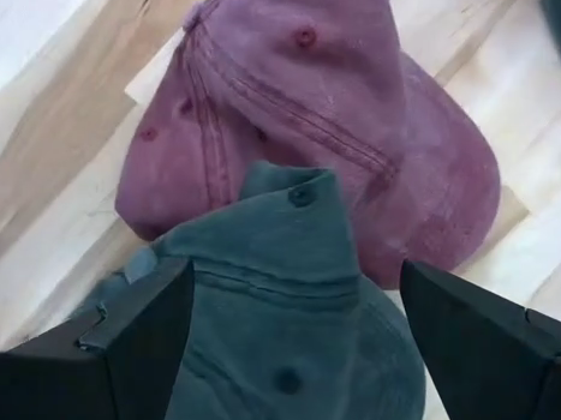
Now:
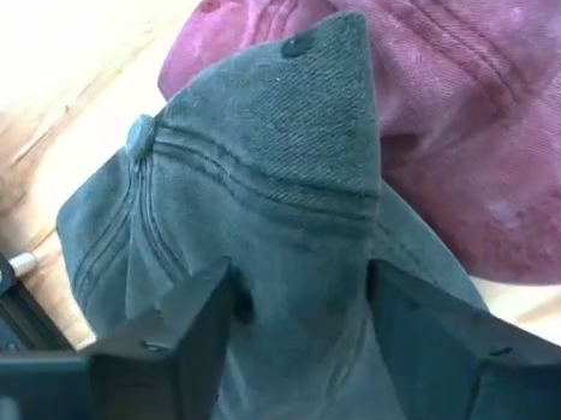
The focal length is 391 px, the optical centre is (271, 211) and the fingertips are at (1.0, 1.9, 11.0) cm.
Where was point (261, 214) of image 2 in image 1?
[300, 309]
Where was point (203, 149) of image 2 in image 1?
[216, 270]
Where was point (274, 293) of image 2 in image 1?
[317, 359]
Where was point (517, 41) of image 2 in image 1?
[388, 145]
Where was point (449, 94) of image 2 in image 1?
[359, 184]
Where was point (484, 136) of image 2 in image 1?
[378, 202]
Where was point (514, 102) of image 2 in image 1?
[391, 178]
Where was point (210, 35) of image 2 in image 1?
[163, 161]
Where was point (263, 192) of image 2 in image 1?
[301, 294]
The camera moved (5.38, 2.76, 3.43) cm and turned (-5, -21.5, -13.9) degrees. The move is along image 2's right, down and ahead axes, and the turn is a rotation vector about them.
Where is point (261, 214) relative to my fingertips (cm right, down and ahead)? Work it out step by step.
Same point in image 1: (300, 309)
Lens distortion: small
With the camera's turn undone = (300, 309) rotated by (5, 21.5, 13.9) degrees = (432, 304)
Disparity in x = 432 - 261 = 171 px
Pixels from centre = 432 - 271 = 161 px
Depth = (focal length * move right - pixels from centre * move ahead) / disparity = (391 * 5.38 - 161 * 3.43) / 171 = (2103.58 - 552.23) / 171 = 1551.35 / 171 = 9.1 cm
Right of the camera = (x - centre x) * depth / focal length = (261 - 271) * 9.1 / 391 = -0.2 cm
Down from the camera = (y - centre y) * depth / focal length = (214 - 211) * 9.1 / 391 = 0.1 cm
From the fingertips = (right, down, depth) - fingertips = (-0.2, 0.1, 9.1) - (1.0, 1.9, 11.0) = (-1.2, -1.8, -1.9) cm
Is that point where the fingertips would close? no
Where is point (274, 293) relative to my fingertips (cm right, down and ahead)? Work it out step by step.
Same point in image 1: (317, 359)
Lens distortion: small
With the camera's turn undone = (317, 359) rotated by (5, 21.5, 13.9) degrees = (437, 360)
Disparity in x = 437 - 274 = 163 px
Pixels from centre = 437 - 271 = 166 px
Depth = (focal length * move right - pixels from centre * move ahead) / disparity = (391 * 5.38 - 166 * 3.43) / 163 = (2103.58 - 569.38) / 163 = 1534.2 / 163 = 9.4 cm
Right of the camera = (x - centre x) * depth / focal length = (274 - 271) * 9.4 / 391 = 0.1 cm
Down from the camera = (y - centre y) * depth / focal length = (293 - 211) * 9.4 / 391 = 2.0 cm
From the fingertips = (right, down, depth) - fingertips = (0.1, 2.0, 9.4) - (1.0, 1.9, 11.0) = (-0.9, 0.1, -1.6) cm
Is that point where the fingertips would close? yes
